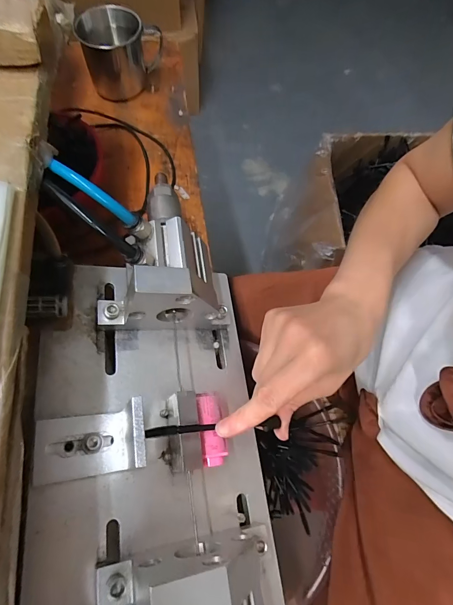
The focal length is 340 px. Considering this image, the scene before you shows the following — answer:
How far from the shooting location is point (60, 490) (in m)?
0.203

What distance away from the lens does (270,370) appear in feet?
0.741

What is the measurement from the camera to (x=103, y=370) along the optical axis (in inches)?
9.53

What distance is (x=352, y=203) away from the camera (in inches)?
33.86

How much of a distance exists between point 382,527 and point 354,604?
0.247ft

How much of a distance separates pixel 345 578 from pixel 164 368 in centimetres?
29.9

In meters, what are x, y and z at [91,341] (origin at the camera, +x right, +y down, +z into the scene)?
(-0.102, 0.029, 0.247)

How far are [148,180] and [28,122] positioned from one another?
181mm

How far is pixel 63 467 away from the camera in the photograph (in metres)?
0.204

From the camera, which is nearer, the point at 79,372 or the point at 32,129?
the point at 32,129

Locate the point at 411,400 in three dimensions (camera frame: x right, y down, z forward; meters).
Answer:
(0.180, 0.096, 0.338)

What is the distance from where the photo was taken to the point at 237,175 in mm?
1441

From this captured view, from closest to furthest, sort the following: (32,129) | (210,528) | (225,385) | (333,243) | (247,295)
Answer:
(32,129) < (210,528) < (225,385) < (247,295) < (333,243)

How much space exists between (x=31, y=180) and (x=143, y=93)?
0.300m

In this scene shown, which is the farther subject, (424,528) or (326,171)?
(326,171)

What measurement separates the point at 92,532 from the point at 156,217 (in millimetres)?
224

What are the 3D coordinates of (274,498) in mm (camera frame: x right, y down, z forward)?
(71, 297, 513)

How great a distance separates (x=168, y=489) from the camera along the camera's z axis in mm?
225

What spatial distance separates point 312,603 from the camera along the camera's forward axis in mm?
371

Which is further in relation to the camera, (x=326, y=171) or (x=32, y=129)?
(x=326, y=171)

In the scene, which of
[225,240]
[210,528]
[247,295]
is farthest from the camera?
[225,240]

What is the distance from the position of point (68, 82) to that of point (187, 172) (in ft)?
0.696

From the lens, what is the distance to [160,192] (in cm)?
28.0
